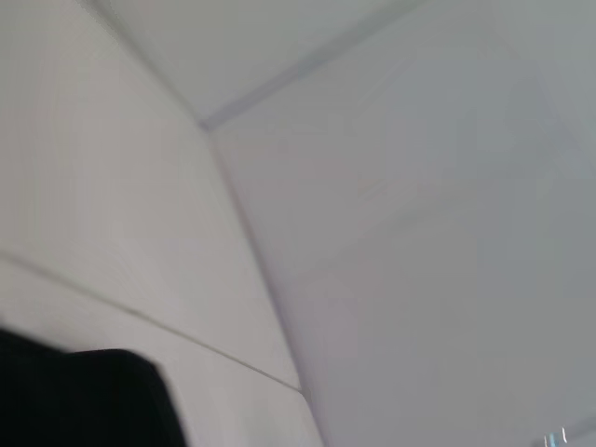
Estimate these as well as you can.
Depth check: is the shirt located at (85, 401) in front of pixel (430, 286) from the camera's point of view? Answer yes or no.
Yes
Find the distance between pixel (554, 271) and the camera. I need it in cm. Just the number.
78.5
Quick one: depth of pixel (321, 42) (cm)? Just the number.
105.4
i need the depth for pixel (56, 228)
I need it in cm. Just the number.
45.7
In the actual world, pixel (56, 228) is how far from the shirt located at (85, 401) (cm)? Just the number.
14.7
